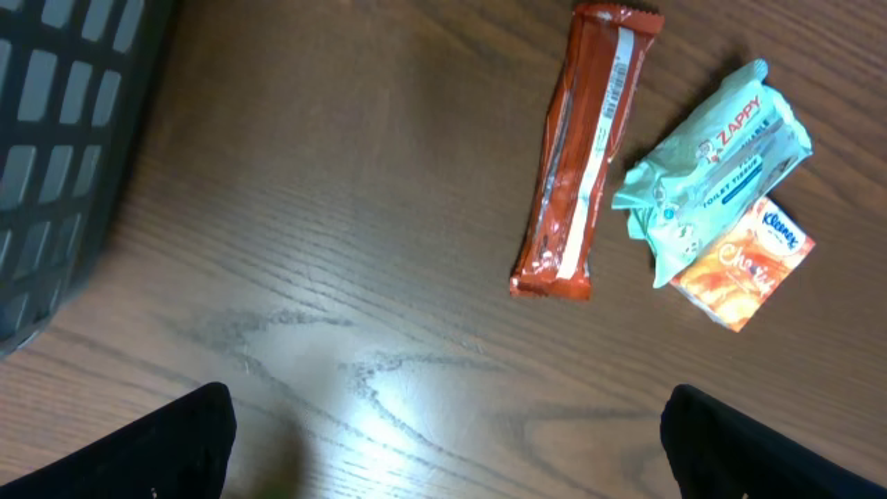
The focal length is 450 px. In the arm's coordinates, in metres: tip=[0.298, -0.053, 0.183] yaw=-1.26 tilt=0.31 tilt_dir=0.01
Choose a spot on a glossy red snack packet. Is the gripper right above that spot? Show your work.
Glossy red snack packet: at (614, 29)
Where the gripper would land: (416, 255)
Gap right in the picture ≈ 0.111 m
Gap up in the picture ≈ 0.133 m
Picture right, in the arm's axes = (cos(yaw), sin(yaw)) = (cos(-1.26), sin(-1.26)) = (0.306, -0.952)
Picture up, in the arm's axes = (-sin(yaw), cos(yaw)) = (0.952, 0.306)
Move = gap right · picture right + gap up · picture up = 0.111 · (0.306, -0.952) + 0.133 · (0.952, 0.306) = (0.161, -0.065) m
Goal = tip + move = (0.298, -0.053) + (0.161, -0.065) = (0.459, -0.118) m
Length of the move = √(0.161² + (-0.065)²) = 0.174 m
Lined up (within 0.02 m)? 0.174 ≥ 0.02, so no
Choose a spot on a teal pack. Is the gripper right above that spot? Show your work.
Teal pack: at (738, 146)
Where the gripper would land: (416, 255)
Gap right in the picture ≈ 0.180 m
Gap up in the picture ≈ 0.068 m
Picture right, in the arm's axes = (cos(yaw), sin(yaw)) = (cos(-1.26), sin(-1.26)) = (0.306, -0.952)
Picture up, in the arm's axes = (-sin(yaw), cos(yaw)) = (0.952, 0.306)
Move = gap right · picture right + gap up · picture up = 0.180 · (0.306, -0.952) + 0.068 · (0.952, 0.306) = (0.120, -0.151) m
Goal = tip + move = (0.298, -0.053) + (0.120, -0.151) = (0.418, -0.204) m
Length of the move = √(0.120² + (-0.151)²) = 0.193 m
Lined up (within 0.02 m)? 0.193 ≥ 0.02, so no
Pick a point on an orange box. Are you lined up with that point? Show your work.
Orange box: at (728, 283)
Where the gripper would land: (416, 255)
Gap right in the picture ≈ 0.189 m
Gap up in the picture ≈ -0.012 m
Picture right, in the arm's axes = (cos(yaw), sin(yaw)) = (cos(-1.26), sin(-1.26)) = (0.306, -0.952)
Picture up, in the arm's axes = (-sin(yaw), cos(yaw)) = (0.952, 0.306)
Move = gap right · picture right + gap up · picture up = 0.189 · (0.306, -0.952) + (-0.012) · (0.952, 0.306) = (0.046, -0.184) m
Goal = tip + move = (0.298, -0.053) + (0.046, -0.184) = (0.344, -0.237) m
Length of the move = √(0.046² + (-0.184)²) = 0.190 m
Lined up (within 0.02 m)? 0.190 ≥ 0.02, so no
